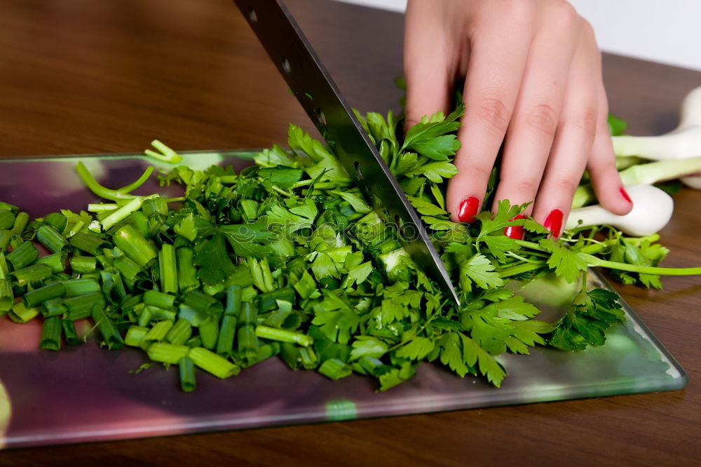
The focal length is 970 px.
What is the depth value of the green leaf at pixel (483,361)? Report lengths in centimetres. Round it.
It's roughly 33 cm from the lens.

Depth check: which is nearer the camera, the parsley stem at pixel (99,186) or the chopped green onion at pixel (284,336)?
The chopped green onion, by the look of it.

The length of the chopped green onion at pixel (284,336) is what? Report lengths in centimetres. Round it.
Looks like 2 cm.

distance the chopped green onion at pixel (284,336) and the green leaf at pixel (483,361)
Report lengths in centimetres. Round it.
About 7 cm, straight-line.

